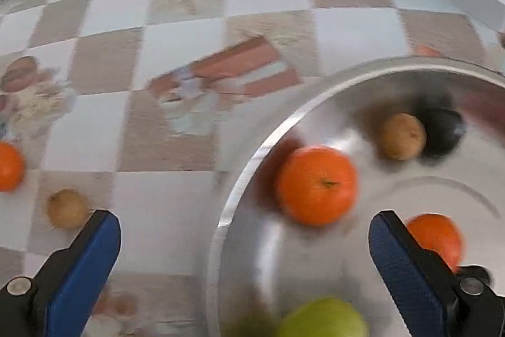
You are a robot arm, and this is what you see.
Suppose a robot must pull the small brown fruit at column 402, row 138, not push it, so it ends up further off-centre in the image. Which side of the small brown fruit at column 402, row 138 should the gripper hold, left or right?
right
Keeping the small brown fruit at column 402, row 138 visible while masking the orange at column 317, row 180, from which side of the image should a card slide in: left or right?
left
